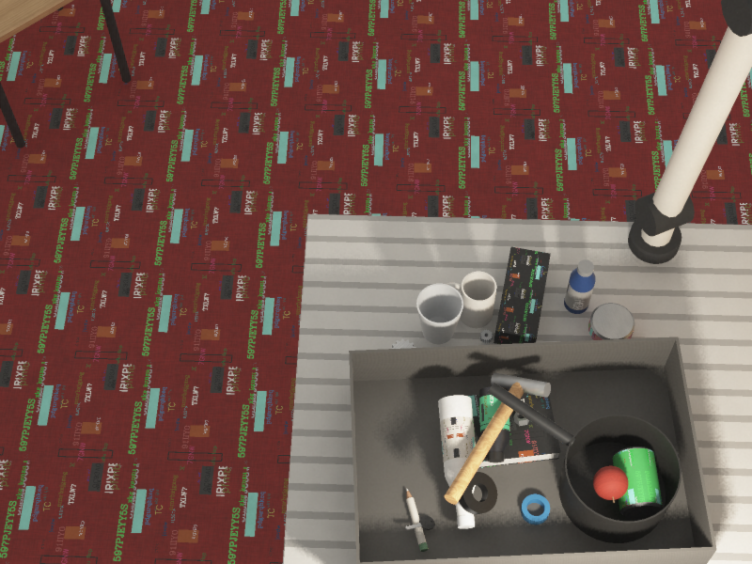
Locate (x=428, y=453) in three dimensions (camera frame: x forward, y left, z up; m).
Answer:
(2.355, -0.096, -0.314)

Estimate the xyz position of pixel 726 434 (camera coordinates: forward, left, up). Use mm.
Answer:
(2372, -646, -282)

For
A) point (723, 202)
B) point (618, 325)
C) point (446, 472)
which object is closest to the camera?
point (446, 472)

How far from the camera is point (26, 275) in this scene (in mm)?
3591

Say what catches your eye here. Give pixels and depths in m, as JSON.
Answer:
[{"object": "bottle", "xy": [457, 444], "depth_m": 2.266}, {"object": "key", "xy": [423, 524], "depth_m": 2.272}]

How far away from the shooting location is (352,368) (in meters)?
2.384

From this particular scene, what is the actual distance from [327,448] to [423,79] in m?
1.834

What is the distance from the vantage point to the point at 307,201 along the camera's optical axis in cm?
370.9

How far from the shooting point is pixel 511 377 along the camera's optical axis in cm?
233.2

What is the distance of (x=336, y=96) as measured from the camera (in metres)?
3.900

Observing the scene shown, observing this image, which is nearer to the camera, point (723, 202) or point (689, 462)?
point (689, 462)

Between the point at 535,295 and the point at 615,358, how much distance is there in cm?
19.5

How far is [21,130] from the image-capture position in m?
3.845

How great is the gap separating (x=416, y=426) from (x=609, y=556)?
0.437m

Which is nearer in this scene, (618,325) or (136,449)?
(618,325)

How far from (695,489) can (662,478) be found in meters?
0.089

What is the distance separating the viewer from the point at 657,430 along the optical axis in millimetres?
2253

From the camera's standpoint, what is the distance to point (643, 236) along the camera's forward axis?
8.332 feet
